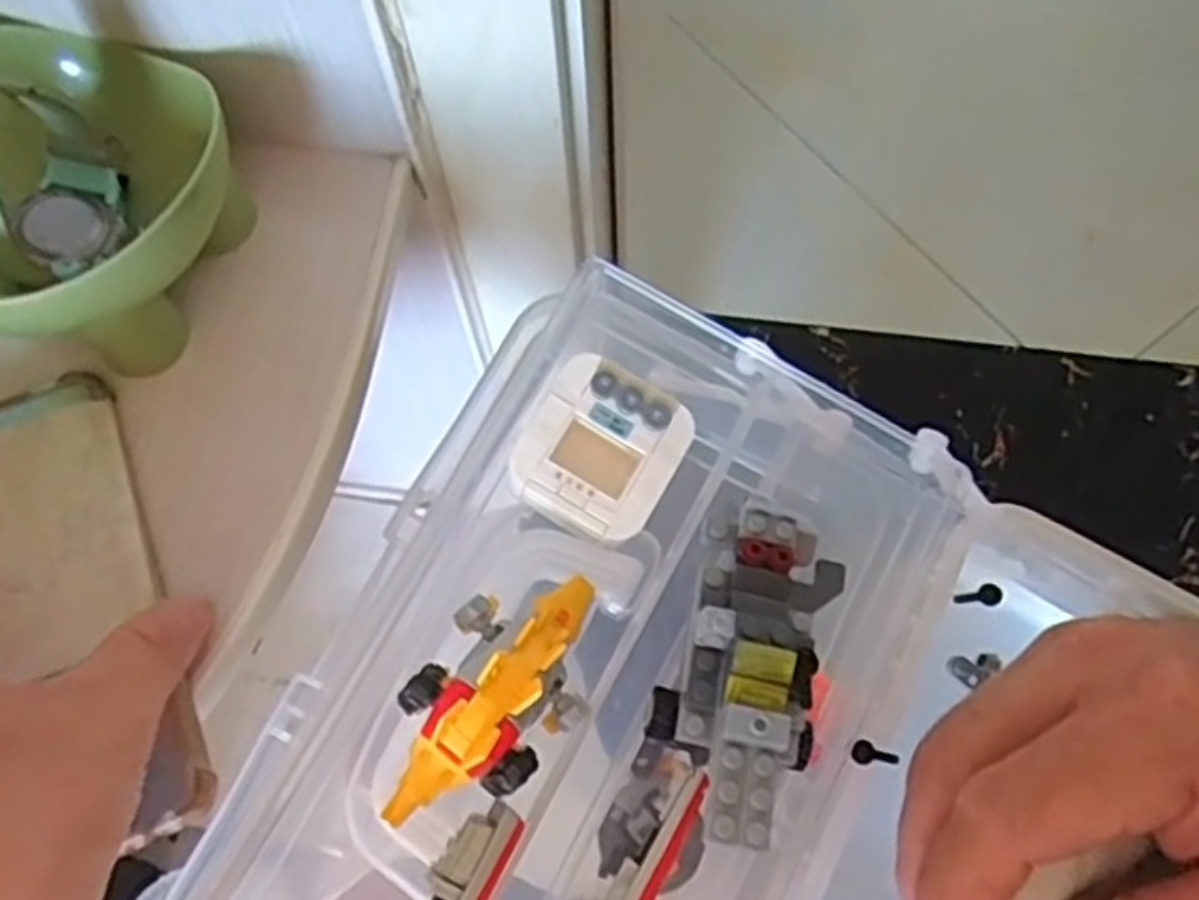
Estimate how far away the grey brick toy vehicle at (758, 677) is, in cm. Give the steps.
Edge pixels: (805, 526), (708, 833)
True size: about 8.4 cm
Size in pixels = sqrt((805 - 708)^2 + (833 - 526)^2) = 322 px
Focal length: about 1000 px
Distance = focal length * true size / size in pixels = 1000 * 8.4 / 322 = 26.1 cm
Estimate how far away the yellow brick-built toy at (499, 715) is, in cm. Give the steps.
Edge pixels: (584, 577), (389, 825)
True size: about 7.9 cm
Size in pixels = sqrt((584 - 389)^2 + (825 - 577)^2) = 315 px
Distance = focal length * true size / size in pixels = 1000 * 7.9 / 315 = 25.1 cm
